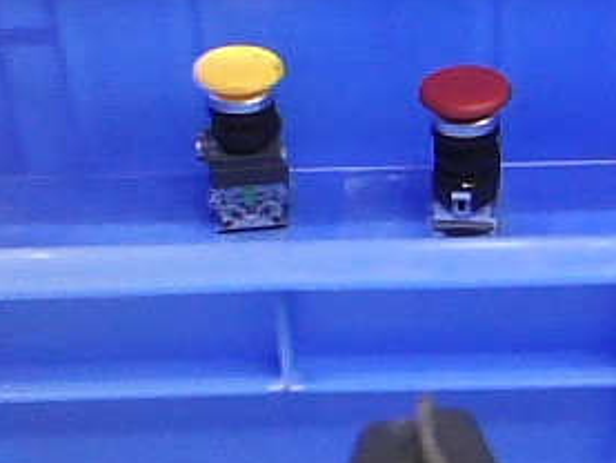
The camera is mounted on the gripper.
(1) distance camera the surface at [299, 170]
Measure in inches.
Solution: 20.4 inches
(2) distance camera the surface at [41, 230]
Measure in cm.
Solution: 49.5 centimeters
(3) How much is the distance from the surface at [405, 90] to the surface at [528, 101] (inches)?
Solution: 2.2 inches
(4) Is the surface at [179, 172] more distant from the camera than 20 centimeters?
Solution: yes
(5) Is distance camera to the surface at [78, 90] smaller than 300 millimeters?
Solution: no
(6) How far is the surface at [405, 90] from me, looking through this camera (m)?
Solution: 0.492 meters
